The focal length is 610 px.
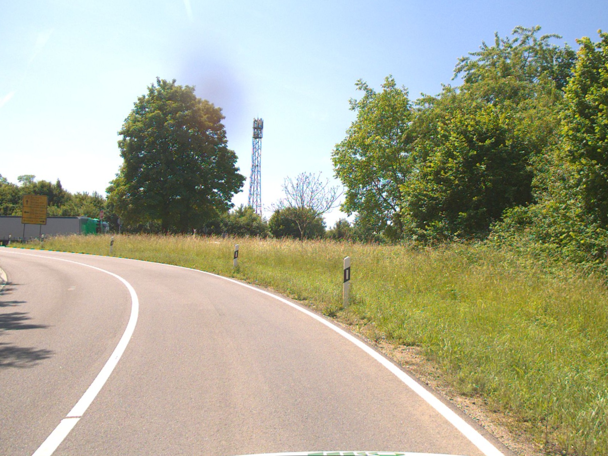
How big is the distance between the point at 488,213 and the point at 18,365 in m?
17.5

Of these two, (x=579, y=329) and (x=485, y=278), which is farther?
(x=485, y=278)

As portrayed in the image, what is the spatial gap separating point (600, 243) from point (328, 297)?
18.4 ft

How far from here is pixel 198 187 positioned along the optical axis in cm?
5469

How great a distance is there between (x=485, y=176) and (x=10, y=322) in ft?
51.1

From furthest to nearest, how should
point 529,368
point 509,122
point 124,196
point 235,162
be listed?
1. point 235,162
2. point 124,196
3. point 509,122
4. point 529,368

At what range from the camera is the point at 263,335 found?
866cm

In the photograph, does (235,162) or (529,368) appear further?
(235,162)

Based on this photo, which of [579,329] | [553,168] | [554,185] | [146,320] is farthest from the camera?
[553,168]

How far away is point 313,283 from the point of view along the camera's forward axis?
16701 mm

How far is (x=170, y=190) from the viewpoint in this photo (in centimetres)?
5277

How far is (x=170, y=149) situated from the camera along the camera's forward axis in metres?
54.9

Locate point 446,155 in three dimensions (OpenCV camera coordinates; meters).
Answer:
(5.04, -2.45, 21.51)

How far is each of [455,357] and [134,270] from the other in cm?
1685

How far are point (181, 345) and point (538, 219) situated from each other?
1231 centimetres

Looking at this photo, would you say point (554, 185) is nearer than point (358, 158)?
Yes

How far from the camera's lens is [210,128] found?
194ft

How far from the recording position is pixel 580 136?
12.5 m

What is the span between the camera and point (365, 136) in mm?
29496

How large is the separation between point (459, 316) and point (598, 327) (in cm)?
261

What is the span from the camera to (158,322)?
9952mm

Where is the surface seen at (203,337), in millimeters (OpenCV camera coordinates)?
(-1383, 1438, 8514)

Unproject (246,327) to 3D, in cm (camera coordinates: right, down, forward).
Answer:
(-88, 145, 947)
